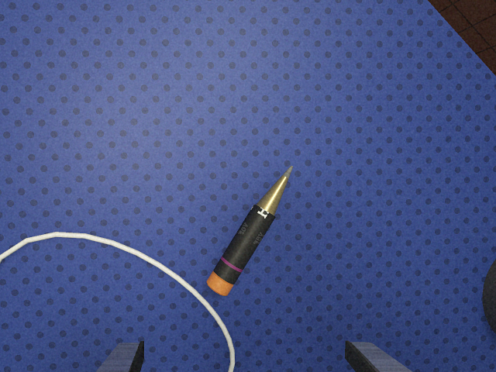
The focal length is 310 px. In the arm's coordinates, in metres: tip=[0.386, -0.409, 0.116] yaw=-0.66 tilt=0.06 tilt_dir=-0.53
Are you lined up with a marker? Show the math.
Marker: pixel (247, 239)
Where the gripper would land: (209, 250)
Gap right in the image: about 0.024 m
Gap up in the image: about 0.012 m
Image right, in the arm's axes = (cos(yaw), sin(yaw)) = (cos(-0.66), sin(-0.66)) = (0.790, -0.613)
Image up, in the arm's axes = (-sin(yaw), cos(yaw)) = (0.613, 0.790)
Move = gap right * image right + gap up * image up = 0.024 * (0.790, -0.613) + 0.012 * (0.613, 0.790) = (0.026, -0.005) m
Target = tip + move = (0.386, -0.409) + (0.026, -0.005) = (0.412, -0.414) m
Length of the move = sqrt(0.026^2 + (-0.005)^2) = 0.026 m
Lined up (within 0.02 m)? 0.026 >= 0.02, so no
